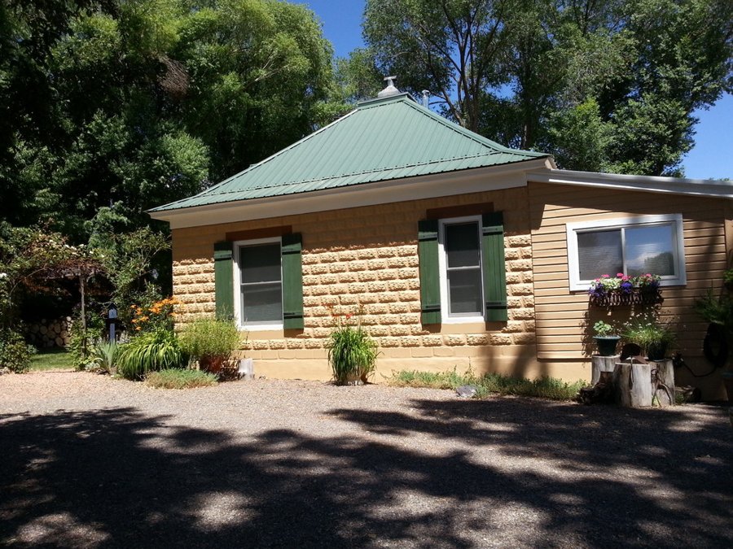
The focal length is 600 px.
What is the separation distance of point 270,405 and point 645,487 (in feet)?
15.6

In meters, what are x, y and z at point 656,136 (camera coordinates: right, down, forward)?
(9.78, -4.66, 20.06)

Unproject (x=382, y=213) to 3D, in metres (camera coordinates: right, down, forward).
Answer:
(0.27, -1.04, 10.19)

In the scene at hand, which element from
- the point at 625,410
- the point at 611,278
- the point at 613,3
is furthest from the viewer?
the point at 613,3

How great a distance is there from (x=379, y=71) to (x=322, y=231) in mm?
17372

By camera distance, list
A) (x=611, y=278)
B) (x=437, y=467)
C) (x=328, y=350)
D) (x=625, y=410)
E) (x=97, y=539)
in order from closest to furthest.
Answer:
(x=97, y=539), (x=437, y=467), (x=625, y=410), (x=611, y=278), (x=328, y=350)

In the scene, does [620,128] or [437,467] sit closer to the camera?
[437,467]

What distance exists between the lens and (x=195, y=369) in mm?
10320

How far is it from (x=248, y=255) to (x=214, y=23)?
12842 millimetres

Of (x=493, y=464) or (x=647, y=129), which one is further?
(x=647, y=129)

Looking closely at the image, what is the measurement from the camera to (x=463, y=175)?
9305mm

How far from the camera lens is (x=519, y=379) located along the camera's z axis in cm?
888

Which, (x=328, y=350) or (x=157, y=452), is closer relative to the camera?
(x=157, y=452)

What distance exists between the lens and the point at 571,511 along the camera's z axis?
12.6ft

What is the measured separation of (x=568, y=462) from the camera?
497 cm

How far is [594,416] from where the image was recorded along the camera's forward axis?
6793mm

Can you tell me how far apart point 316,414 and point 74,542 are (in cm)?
375

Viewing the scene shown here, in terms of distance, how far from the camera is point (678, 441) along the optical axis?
5.58 metres

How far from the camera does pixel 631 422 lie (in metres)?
6.40

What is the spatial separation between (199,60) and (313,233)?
1199cm

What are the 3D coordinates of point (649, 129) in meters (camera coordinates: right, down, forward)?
(9.50, -4.87, 20.00)

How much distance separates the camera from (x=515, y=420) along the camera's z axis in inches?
262

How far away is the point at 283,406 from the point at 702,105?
19589 mm
